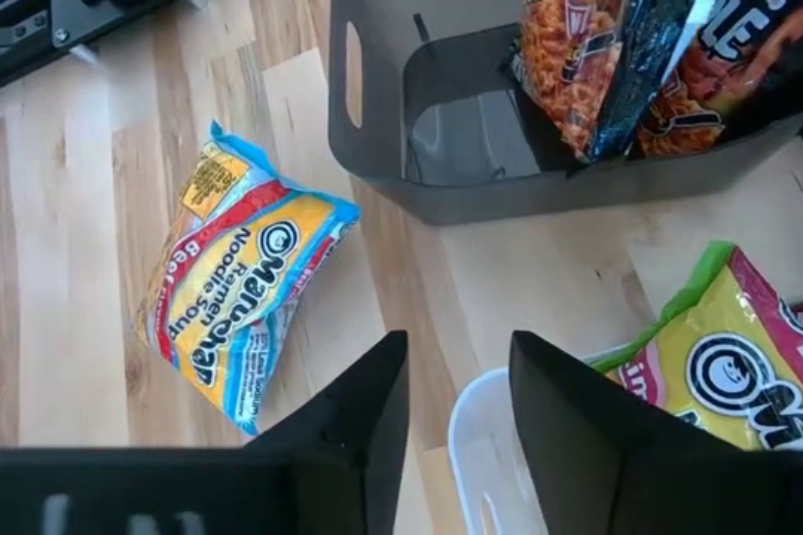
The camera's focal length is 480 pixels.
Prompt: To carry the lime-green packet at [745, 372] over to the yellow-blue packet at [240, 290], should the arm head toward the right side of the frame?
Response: No

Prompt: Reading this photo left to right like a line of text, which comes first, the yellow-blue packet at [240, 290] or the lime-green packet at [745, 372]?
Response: The yellow-blue packet

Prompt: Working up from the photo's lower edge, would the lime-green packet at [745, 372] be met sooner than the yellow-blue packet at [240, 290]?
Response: Yes

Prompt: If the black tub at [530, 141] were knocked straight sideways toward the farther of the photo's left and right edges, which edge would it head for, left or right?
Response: Left

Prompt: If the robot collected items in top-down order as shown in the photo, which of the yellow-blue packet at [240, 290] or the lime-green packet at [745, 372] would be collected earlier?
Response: The yellow-blue packet

